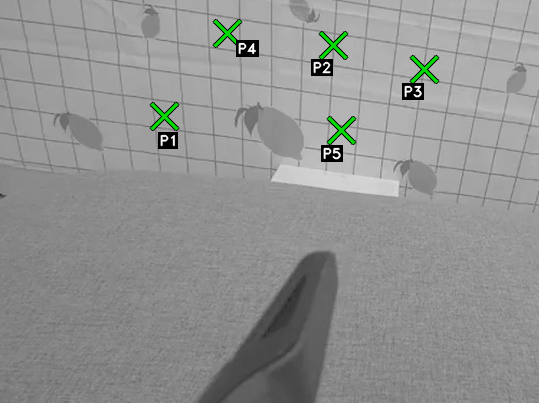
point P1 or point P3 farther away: point P1
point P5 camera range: 95.2 centimeters
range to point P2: 88.5 centimeters
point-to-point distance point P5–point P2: 14.7 centimeters
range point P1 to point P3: 46.4 centimeters
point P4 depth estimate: 92.2 centimeters
